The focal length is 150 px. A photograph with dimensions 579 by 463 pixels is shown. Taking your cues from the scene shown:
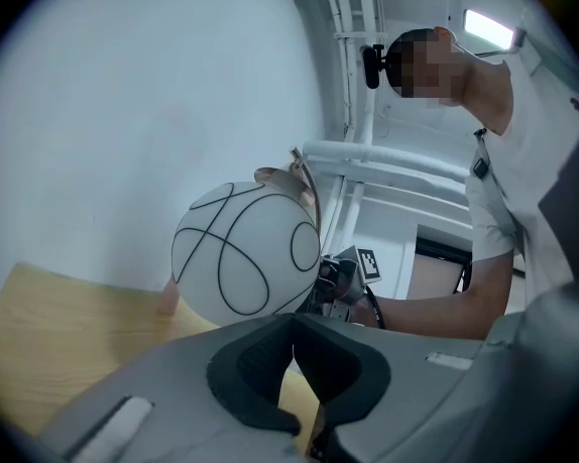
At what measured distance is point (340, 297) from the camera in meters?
0.214

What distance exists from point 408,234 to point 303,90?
152.5 centimetres

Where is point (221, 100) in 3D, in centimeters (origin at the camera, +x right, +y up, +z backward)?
(-25.7, 50.4, -44.3)

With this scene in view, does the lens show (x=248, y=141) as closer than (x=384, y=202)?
Yes

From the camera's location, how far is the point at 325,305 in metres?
0.217

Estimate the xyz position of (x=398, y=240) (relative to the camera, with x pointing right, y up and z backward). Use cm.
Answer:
(98.7, -8.2, -121.0)

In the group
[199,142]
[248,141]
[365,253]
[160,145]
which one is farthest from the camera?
[248,141]

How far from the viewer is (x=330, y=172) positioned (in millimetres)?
1359

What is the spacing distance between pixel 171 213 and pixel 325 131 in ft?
6.057

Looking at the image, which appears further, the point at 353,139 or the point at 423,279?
the point at 353,139

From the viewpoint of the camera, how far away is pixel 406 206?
130.3 centimetres

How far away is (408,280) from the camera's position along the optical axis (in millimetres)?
1070

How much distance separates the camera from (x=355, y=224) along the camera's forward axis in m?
1.332

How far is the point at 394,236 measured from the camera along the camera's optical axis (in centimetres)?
123.0

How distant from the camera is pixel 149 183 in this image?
32.9cm

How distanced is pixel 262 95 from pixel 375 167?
1045 mm

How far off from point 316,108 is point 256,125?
0.978m
